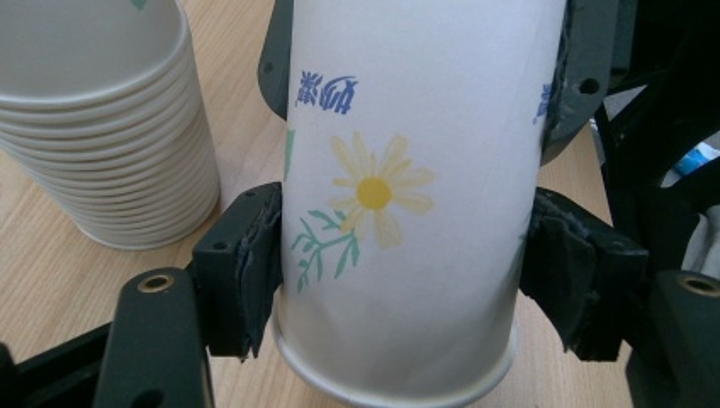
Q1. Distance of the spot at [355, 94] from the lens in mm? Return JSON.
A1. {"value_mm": 64}

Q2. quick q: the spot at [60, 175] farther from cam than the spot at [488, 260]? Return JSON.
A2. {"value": true}

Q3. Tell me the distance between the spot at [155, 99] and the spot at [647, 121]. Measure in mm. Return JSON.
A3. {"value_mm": 420}

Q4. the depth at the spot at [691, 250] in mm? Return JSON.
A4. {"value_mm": 256}

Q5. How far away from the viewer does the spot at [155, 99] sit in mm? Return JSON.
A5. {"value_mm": 119}

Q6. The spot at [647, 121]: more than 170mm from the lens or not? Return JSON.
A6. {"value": true}

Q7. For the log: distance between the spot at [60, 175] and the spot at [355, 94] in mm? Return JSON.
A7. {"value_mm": 120}

